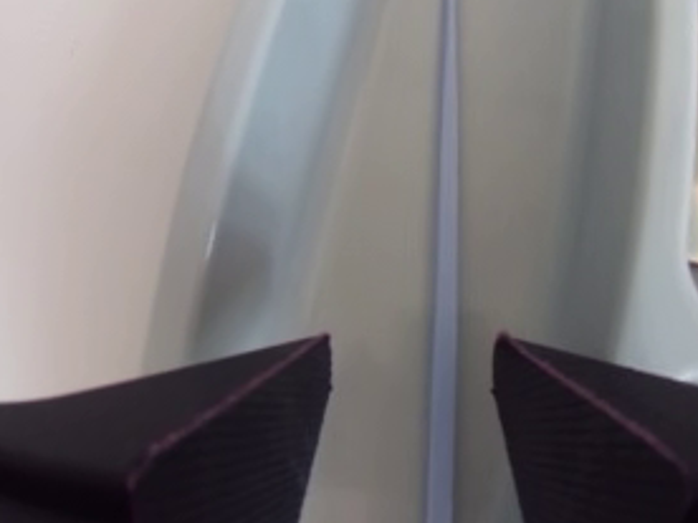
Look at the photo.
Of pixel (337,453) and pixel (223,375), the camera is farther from pixel (337,453).
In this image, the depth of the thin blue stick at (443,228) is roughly 142 mm.
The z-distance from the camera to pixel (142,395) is 83 mm.
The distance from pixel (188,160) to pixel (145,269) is 33 mm.
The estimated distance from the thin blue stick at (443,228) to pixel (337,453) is 62 mm.
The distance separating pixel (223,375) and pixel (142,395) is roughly 17 mm.
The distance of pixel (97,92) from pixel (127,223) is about 48 mm.
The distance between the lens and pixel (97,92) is 169 mm.
